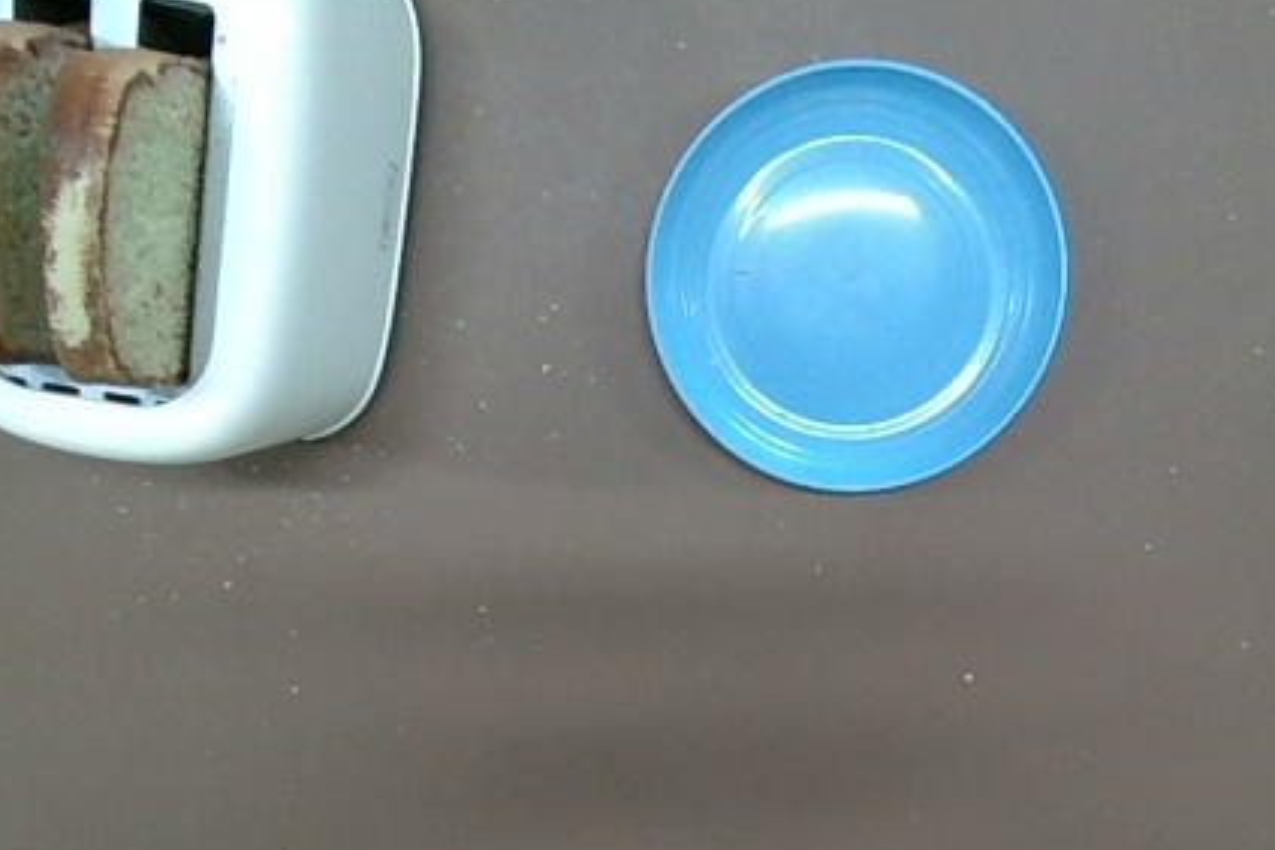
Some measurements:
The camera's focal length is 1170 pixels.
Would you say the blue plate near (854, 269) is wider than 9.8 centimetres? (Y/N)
Y.
